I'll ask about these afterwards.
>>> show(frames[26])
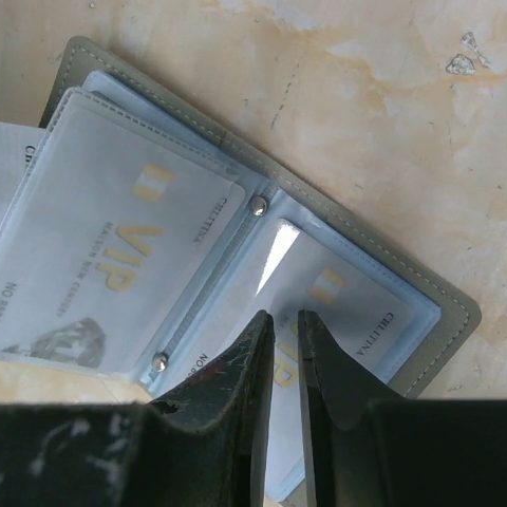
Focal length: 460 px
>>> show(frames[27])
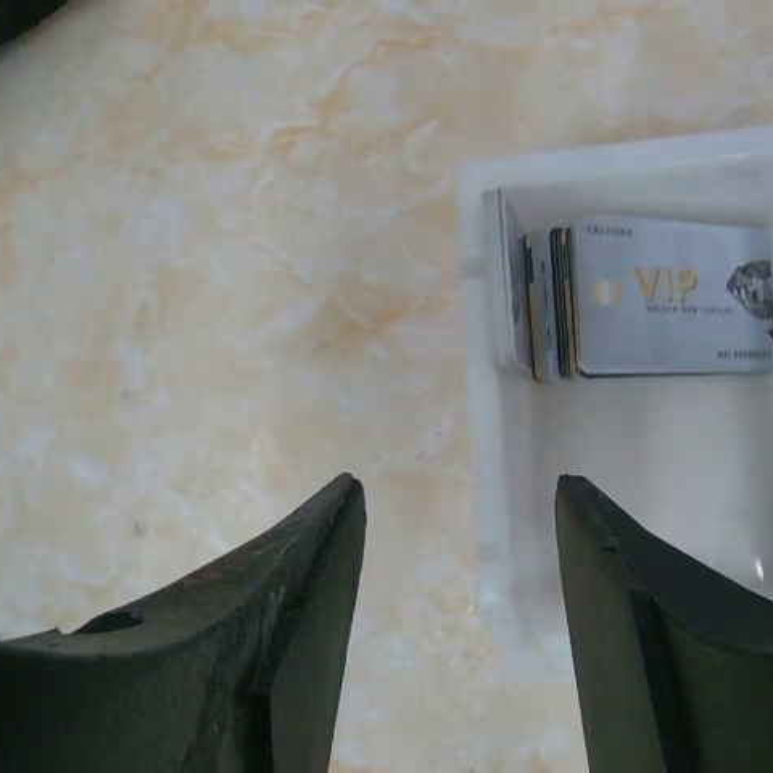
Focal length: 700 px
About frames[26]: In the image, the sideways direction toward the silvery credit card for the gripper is left.
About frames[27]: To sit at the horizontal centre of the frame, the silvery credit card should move left.
